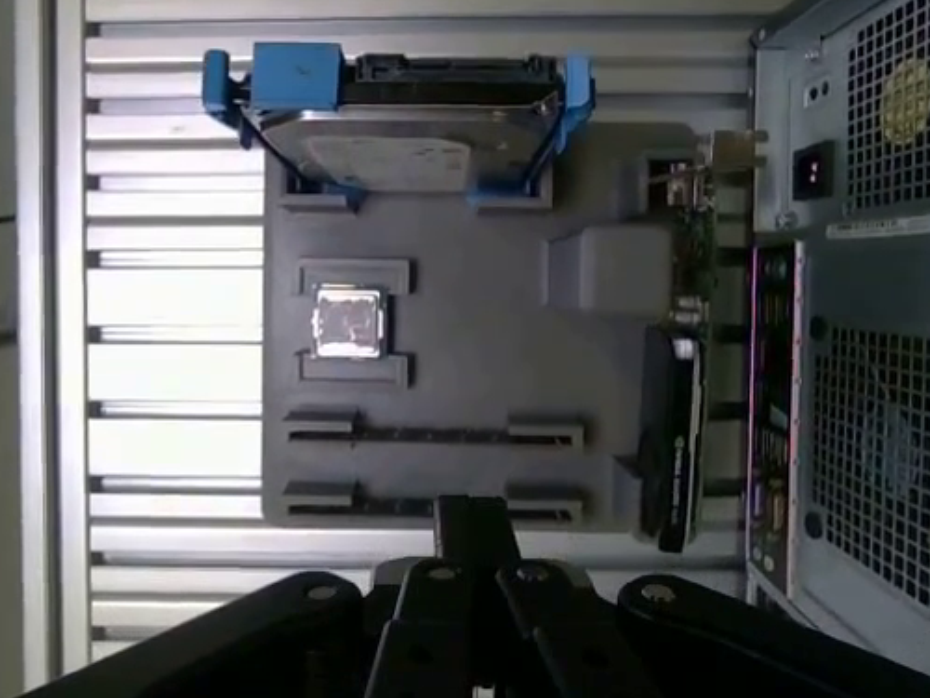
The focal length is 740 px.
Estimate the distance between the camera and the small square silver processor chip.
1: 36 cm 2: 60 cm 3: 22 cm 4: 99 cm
1
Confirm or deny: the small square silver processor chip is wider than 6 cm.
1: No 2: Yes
1
